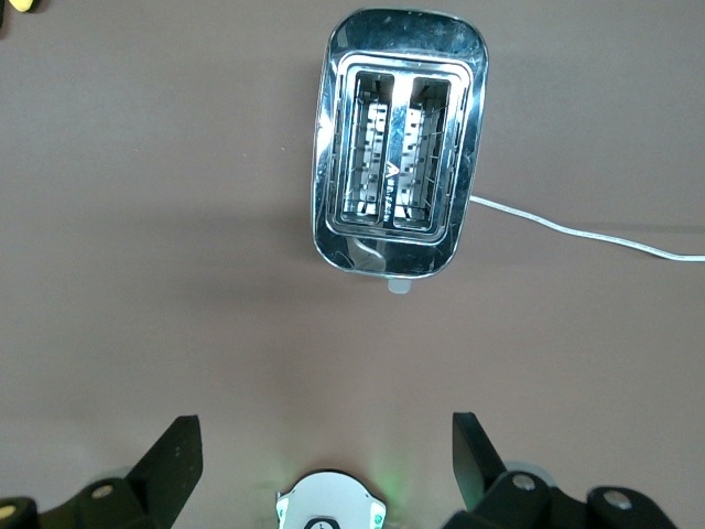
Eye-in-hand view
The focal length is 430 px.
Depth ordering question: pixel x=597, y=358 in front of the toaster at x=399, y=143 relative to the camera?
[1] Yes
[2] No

2

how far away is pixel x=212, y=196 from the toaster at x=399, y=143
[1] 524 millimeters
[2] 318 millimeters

2

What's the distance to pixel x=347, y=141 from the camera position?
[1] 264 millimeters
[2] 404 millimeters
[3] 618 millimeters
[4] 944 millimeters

2

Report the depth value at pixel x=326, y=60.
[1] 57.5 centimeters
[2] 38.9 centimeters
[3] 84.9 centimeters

2

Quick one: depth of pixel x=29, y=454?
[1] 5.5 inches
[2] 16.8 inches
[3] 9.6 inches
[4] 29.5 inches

4

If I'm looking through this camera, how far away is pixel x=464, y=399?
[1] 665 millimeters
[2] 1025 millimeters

1

